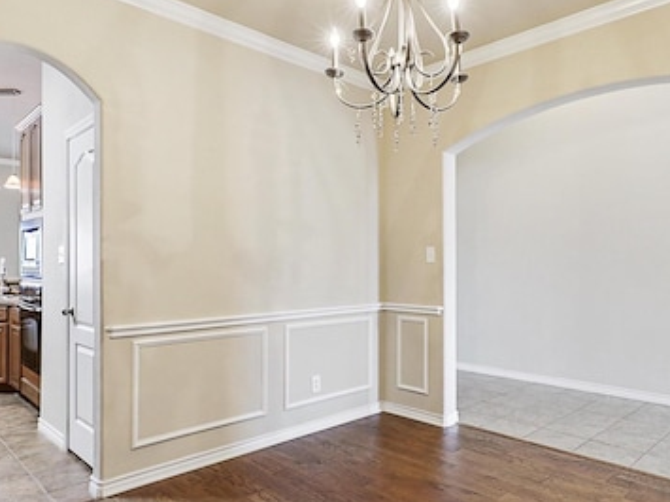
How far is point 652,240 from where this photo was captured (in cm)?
482

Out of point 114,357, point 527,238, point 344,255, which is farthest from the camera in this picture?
point 527,238

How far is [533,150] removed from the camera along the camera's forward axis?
5697 millimetres

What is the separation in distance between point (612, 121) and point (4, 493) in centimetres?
577

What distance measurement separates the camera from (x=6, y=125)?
262 inches

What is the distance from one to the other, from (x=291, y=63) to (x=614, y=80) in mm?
2225

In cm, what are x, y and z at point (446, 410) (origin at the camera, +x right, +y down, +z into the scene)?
(91, 130, 416)

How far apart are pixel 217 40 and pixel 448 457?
3210 millimetres

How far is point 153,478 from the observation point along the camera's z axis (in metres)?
3.14

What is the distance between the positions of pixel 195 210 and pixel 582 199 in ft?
13.0

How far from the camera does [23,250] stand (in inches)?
207

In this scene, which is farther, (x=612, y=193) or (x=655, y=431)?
(x=612, y=193)

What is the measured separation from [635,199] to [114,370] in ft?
15.6

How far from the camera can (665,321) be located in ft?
15.5

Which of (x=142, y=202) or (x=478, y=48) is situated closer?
(x=142, y=202)

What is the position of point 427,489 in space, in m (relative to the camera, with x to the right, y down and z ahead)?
(0.55, 1.41, 3.00)

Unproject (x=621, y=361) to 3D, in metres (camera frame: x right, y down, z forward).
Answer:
(2.82, 1.08, 4.95)

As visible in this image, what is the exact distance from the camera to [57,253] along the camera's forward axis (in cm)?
395

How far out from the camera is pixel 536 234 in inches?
222

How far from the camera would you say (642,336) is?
4.83m

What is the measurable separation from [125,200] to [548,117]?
4449 mm

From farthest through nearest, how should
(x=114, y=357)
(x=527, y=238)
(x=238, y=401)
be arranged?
(x=527, y=238)
(x=238, y=401)
(x=114, y=357)

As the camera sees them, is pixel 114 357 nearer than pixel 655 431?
Yes
